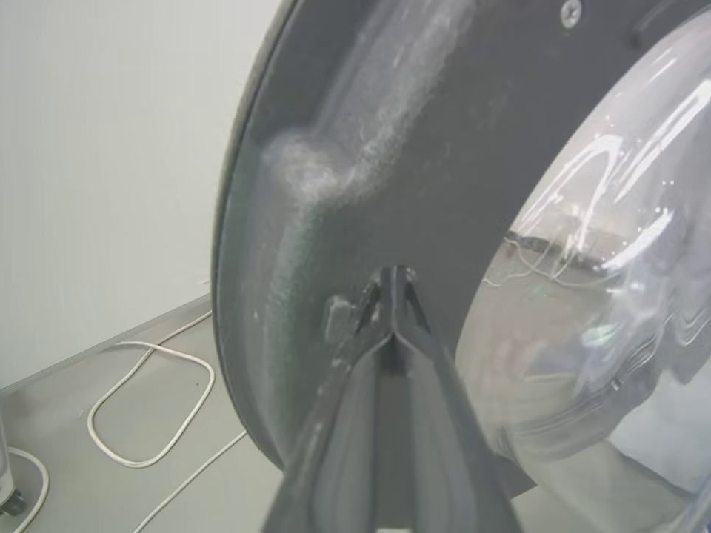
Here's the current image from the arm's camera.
**Can you tell if pixel [192, 327] is more than 500 millimeters away from the camera?**
yep

**How far do you reckon pixel [153, 466] is from pixel [174, 444]? Measure in millimeters. Leave out the unit.**
43

**Where along the depth axis is pixel [104, 468], counting from the camera? Measure in millimeters. Leave out the unit.**
661

**Between pixel [153, 466] and pixel [131, 411], which is at greater depth?**
pixel [131, 411]

**In this picture, how far from the camera is pixel [174, 444]? Measure in millimeters. Leave out the unit.**
689

**Camera-to-pixel [83, 468] range? Measure in millimeters. Leave out the unit.**
664

